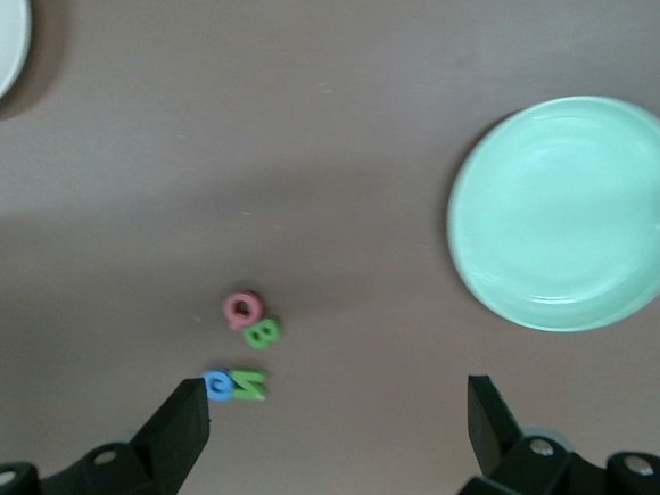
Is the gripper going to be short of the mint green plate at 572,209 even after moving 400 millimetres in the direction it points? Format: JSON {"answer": false}
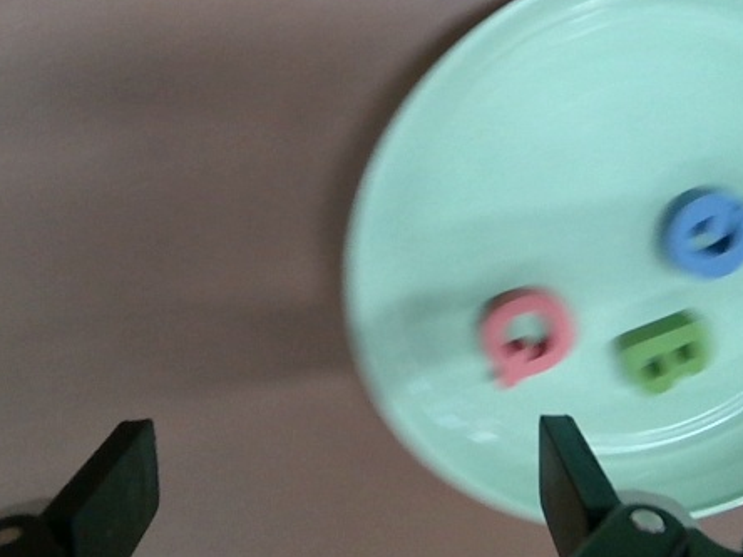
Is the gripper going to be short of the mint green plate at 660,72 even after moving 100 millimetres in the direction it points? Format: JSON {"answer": false}
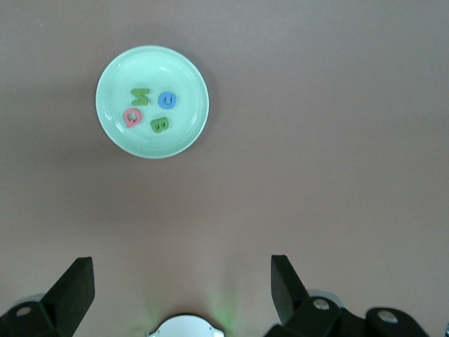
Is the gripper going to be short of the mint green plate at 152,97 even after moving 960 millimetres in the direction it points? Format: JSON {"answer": false}
